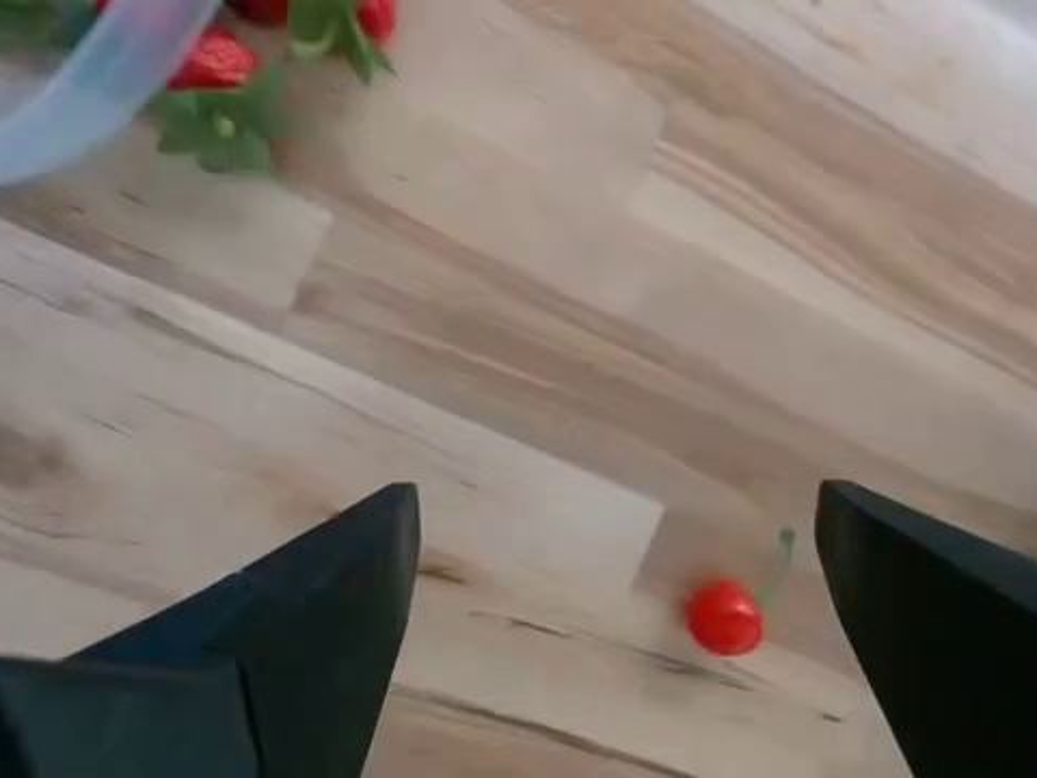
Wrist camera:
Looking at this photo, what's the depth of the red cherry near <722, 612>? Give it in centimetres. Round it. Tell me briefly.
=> Looking through the camera, the red cherry near <722, 612> is about 24 cm away.
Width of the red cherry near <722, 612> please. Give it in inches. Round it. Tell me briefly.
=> The true width of the red cherry near <722, 612> is 1 in.
